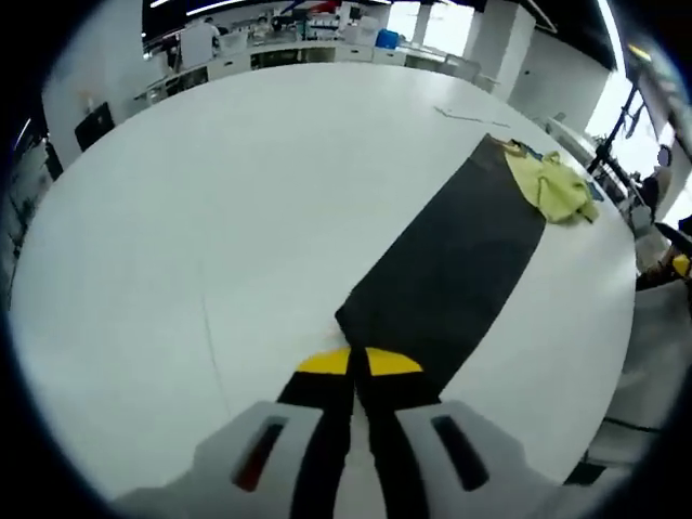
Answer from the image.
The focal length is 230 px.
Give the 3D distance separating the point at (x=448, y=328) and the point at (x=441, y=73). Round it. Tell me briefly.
Somewhere around 301 centimeters.
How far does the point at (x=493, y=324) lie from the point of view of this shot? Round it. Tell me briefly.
15 centimeters or so.
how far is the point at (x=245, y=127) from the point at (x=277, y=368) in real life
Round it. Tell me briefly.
34 centimeters or so.
